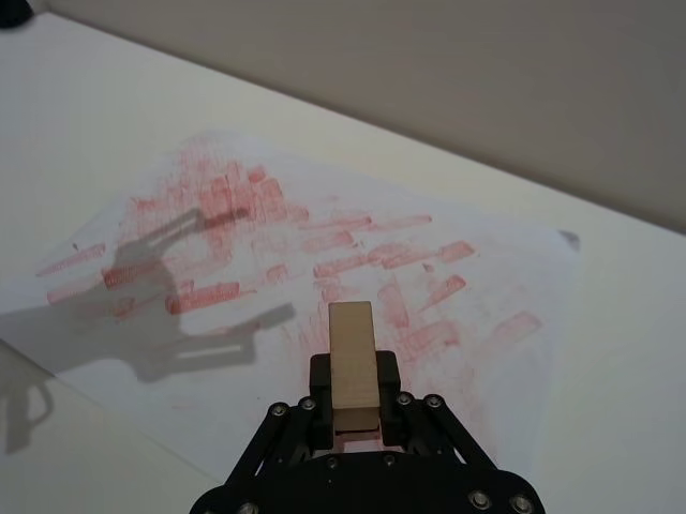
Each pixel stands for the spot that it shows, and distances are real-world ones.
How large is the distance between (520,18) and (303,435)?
0.771 feet

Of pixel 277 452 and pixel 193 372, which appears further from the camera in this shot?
pixel 193 372

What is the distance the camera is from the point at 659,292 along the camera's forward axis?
0.722 feet

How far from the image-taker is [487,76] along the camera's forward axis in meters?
0.260

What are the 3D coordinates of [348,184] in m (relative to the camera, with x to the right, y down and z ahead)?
(0.005, -0.049, 0.283)

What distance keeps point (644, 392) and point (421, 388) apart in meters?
0.101

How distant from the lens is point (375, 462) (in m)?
0.113

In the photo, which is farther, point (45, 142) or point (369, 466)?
point (45, 142)

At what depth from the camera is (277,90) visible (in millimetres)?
366

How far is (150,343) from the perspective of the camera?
224 mm

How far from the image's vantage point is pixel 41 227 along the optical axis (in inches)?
11.11

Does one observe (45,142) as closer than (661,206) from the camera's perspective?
No

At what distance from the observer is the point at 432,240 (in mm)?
252

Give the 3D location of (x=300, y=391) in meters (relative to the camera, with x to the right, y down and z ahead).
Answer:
(-0.020, 0.065, 0.203)

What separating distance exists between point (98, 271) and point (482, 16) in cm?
27.2

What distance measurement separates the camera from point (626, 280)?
0.226 m

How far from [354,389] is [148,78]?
351 mm

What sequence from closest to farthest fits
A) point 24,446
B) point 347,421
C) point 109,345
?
point 347,421 → point 24,446 → point 109,345

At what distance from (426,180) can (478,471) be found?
20.5 centimetres

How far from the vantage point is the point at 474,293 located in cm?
22.8

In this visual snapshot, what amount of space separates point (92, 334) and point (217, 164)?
140 mm

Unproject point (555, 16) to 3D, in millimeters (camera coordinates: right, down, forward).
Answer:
(111, -125, 217)

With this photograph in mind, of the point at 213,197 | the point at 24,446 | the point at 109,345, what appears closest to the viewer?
the point at 24,446
